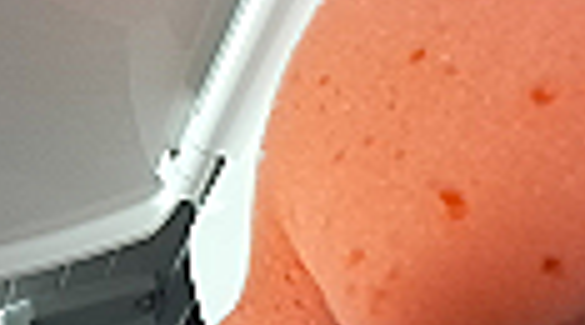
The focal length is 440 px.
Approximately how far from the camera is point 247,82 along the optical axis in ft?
0.748

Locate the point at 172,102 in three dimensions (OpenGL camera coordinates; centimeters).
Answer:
(-6.8, 3.5, -25.2)

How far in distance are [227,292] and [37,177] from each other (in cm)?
12.9

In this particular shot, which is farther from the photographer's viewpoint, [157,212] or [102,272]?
[102,272]

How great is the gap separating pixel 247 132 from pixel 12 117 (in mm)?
118

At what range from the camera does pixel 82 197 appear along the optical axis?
275 mm

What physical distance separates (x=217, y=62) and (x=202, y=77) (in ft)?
0.052

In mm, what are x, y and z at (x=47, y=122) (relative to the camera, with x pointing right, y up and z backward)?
(-129, 21, -233)

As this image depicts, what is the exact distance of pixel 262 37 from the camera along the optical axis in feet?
0.702

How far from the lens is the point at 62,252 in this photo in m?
0.277

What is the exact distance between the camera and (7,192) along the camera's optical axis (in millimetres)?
252

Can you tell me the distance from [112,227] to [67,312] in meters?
0.626

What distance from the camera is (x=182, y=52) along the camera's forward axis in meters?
0.230

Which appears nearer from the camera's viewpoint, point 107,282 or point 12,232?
point 12,232

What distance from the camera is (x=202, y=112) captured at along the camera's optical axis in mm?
246

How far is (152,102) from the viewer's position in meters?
0.248

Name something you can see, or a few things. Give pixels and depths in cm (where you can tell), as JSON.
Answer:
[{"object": "pale lid", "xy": [22, 67], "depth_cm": 20.8}, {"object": "sponge", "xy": [502, 157]}]

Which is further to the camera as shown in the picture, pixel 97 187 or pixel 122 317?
pixel 122 317
